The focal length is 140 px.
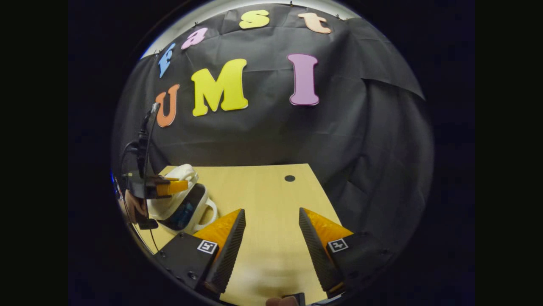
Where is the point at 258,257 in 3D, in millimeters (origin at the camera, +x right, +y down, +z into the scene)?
(-44, 340, 287)

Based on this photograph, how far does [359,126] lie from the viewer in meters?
0.783

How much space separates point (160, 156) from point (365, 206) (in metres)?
1.764

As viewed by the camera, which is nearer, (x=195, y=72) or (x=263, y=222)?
(x=263, y=222)

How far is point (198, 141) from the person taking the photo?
737 mm

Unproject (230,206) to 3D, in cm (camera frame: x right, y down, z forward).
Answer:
(-17.6, 23.6, 49.6)

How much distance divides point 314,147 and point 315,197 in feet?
1.184

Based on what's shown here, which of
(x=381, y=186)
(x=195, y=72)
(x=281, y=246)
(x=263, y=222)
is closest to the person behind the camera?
(x=281, y=246)

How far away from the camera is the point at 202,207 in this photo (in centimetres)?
43.1

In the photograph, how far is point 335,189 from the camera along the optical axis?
97.4cm

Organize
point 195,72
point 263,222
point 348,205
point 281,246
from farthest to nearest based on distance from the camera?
1. point 348,205
2. point 195,72
3. point 263,222
4. point 281,246

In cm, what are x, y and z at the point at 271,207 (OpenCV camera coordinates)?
(-0.7, 23.2, 49.9)

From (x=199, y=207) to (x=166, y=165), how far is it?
28.71 inches

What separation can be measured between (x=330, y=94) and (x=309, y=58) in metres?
0.275

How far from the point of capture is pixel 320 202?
0.507m

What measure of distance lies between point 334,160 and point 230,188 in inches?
26.44

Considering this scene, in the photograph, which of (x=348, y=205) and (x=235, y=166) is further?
(x=348, y=205)

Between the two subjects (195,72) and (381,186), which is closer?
(195,72)

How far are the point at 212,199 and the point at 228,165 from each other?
12.59 inches

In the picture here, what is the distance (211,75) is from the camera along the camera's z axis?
573 millimetres

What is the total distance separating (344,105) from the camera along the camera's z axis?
68.8 cm

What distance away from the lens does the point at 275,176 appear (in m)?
0.715

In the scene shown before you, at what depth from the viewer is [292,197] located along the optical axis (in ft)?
1.813
